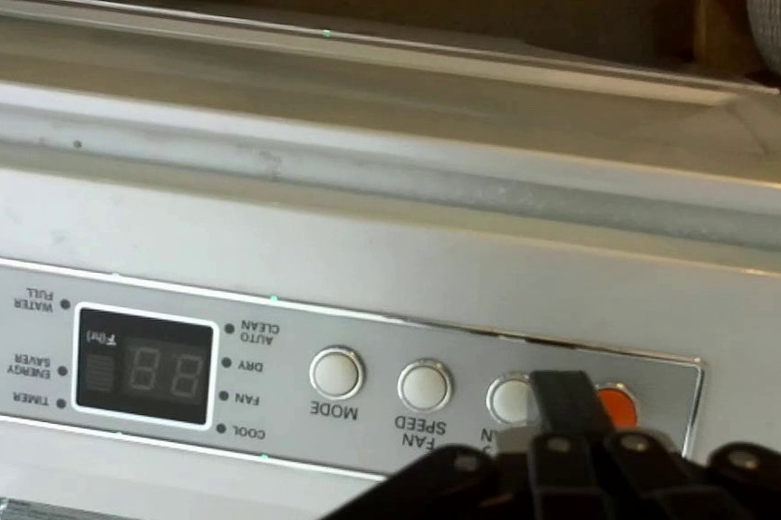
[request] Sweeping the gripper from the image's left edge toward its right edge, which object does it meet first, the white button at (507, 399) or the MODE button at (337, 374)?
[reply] the MODE button
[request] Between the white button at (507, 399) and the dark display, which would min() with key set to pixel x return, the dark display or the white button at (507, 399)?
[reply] the dark display
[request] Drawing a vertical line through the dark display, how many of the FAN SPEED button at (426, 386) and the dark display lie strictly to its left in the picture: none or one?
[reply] none
